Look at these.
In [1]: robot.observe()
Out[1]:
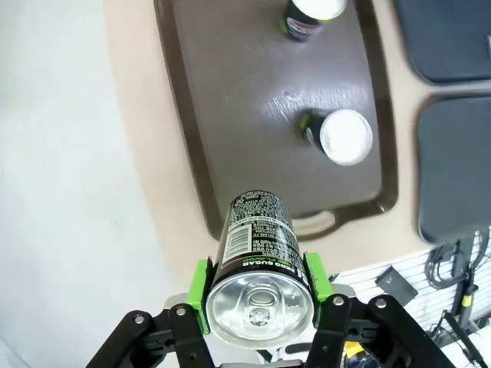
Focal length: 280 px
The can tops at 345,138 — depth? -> 253 mm.
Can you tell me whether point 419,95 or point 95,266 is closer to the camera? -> Point 419,95.
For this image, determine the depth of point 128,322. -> 96 mm.
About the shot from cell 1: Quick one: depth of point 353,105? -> 354 mm.
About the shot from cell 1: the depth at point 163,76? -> 344 mm.
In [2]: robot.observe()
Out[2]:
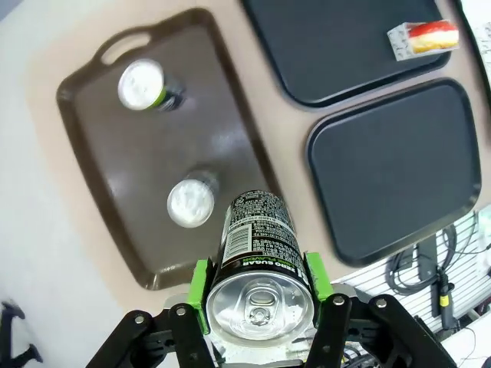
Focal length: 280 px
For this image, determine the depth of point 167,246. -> 453 mm.
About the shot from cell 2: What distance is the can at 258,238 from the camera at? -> 139 mm.
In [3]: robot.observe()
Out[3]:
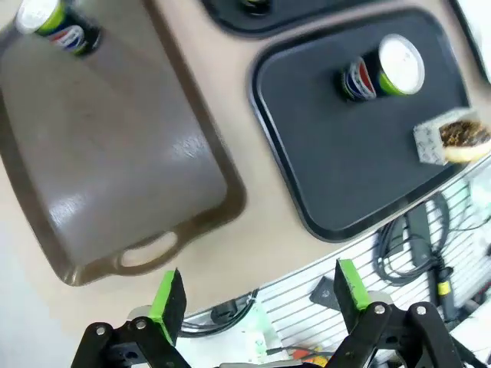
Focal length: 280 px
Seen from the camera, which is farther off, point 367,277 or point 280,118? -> Point 367,277.
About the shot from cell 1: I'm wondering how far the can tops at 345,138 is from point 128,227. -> 358 mm.
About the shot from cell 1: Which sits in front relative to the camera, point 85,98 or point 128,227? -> Point 85,98.
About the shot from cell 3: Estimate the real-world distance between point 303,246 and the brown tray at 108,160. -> 276 mm.
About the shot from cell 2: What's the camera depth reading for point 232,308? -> 120 mm.
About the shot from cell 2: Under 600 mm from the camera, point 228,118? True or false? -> True.
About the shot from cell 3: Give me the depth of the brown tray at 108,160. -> 306 mm.
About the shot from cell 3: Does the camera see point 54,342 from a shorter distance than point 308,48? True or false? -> False.
